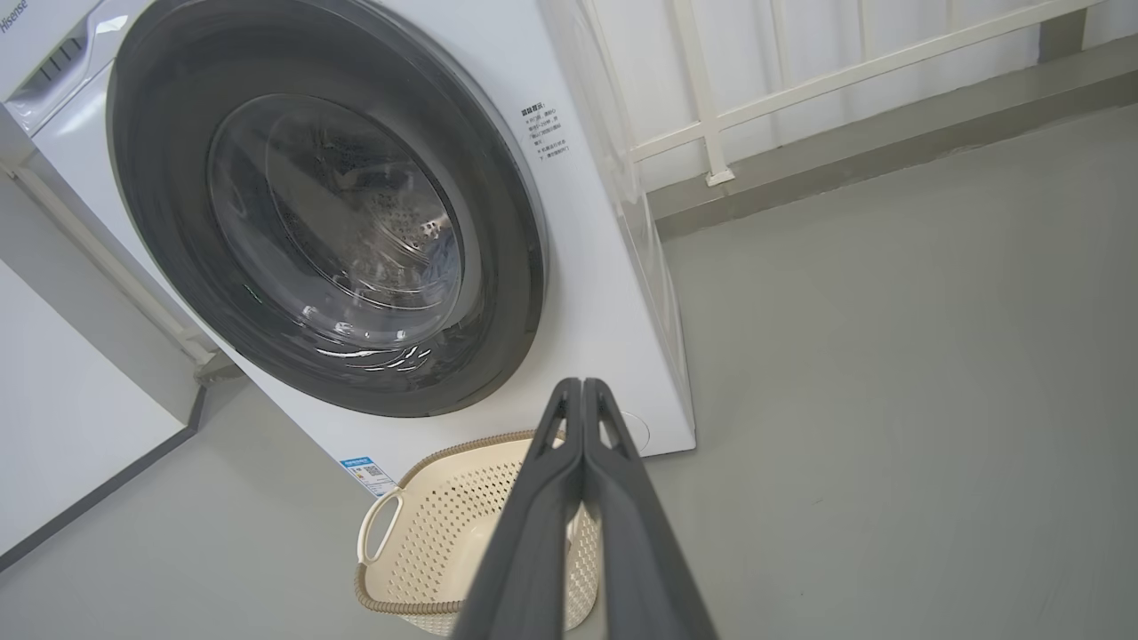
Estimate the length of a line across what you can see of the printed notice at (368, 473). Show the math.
Physical size ≈ 8.3 cm
Edge pixels: (353, 459), (388, 492)
Apparent size = √((388 − 353)² + (492 − 459)²) = 48 px
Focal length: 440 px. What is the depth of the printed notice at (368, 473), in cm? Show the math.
Depth = focal length × physical size ÷ apparent size = 440 × 8.3 ÷ 48 = 76.1 cm
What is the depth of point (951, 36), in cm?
90.8
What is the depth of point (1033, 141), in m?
0.89
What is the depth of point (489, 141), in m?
0.35
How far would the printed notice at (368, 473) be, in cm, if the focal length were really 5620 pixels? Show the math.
Depth = focal length × physical size ÷ apparent size = 5620 × 8.3 ÷ 48 = 971.8 cm
